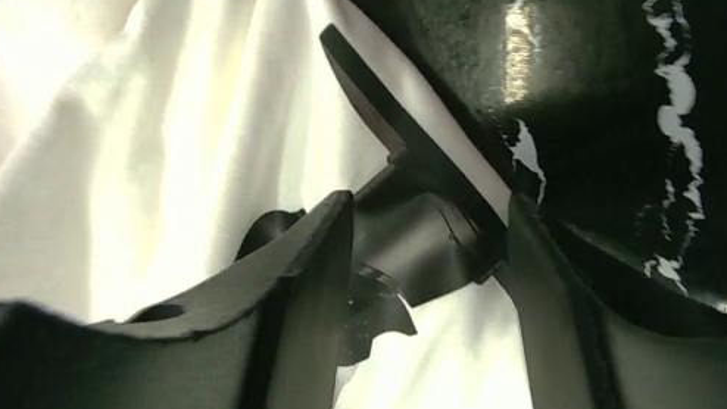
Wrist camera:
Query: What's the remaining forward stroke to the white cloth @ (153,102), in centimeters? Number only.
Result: 3.7
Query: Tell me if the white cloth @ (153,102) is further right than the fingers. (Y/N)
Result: N
